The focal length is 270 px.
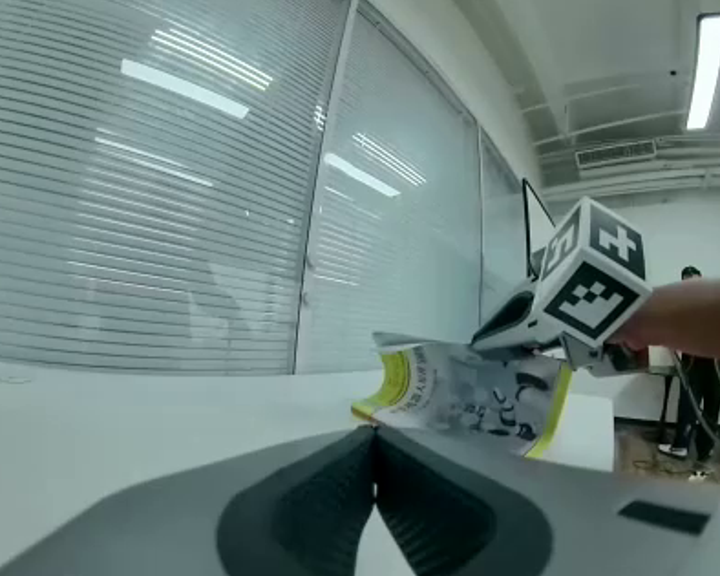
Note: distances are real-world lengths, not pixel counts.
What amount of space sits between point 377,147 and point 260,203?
19.67 inches

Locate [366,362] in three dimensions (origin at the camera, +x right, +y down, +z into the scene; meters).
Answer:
(0.019, 0.232, 0.833)

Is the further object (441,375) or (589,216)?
(441,375)

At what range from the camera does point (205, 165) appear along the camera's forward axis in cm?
52.4

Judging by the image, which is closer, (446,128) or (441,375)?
(441,375)

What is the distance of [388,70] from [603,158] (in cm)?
277.9

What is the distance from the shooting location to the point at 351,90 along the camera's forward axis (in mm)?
818

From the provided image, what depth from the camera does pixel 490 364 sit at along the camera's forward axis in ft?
0.978

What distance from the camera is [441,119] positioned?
122.2cm

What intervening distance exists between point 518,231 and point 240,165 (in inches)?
79.95

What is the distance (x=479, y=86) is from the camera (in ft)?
5.398

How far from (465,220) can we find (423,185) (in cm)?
37.6

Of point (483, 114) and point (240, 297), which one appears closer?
point (240, 297)

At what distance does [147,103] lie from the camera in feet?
1.395

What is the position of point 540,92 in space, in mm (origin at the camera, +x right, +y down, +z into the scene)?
(1758, -1938, 2078)

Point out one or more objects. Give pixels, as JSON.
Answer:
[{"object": "book", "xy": [487, 392]}]

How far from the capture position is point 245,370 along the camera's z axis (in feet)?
1.916

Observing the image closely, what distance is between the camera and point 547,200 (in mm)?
2698
